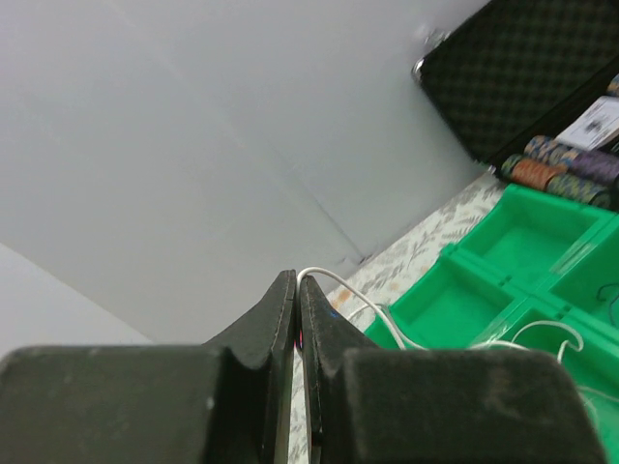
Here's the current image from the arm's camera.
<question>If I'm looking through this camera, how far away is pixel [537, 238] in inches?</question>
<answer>20.2 inches.</answer>
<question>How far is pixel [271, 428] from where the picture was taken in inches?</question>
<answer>2.3 inches.</answer>
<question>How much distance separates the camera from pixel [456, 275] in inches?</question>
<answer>20.8 inches.</answer>
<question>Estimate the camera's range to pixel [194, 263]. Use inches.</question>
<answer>26.7 inches.</answer>
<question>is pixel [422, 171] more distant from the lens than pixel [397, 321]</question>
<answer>Yes.</answer>
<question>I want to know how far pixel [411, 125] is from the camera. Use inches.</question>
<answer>25.1 inches.</answer>
